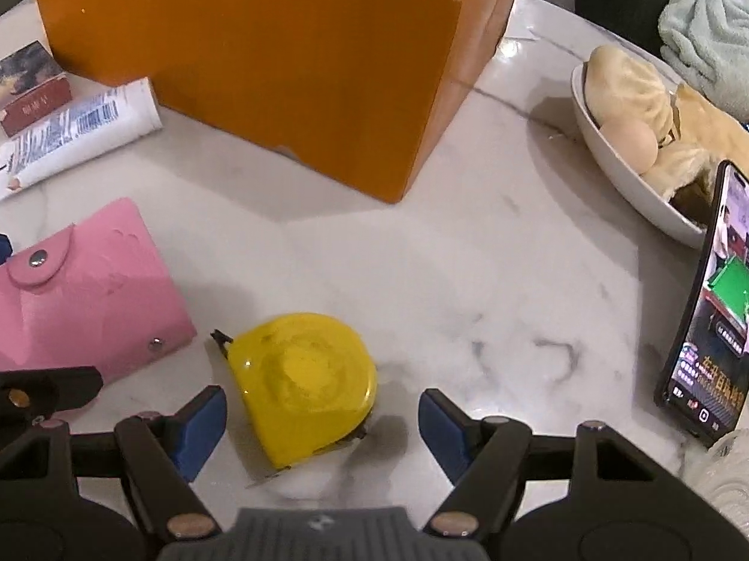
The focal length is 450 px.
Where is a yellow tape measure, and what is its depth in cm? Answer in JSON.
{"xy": [305, 380], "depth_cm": 15.0}
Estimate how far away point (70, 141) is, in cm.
20.9
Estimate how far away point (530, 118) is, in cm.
28.3
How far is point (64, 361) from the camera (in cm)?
14.9
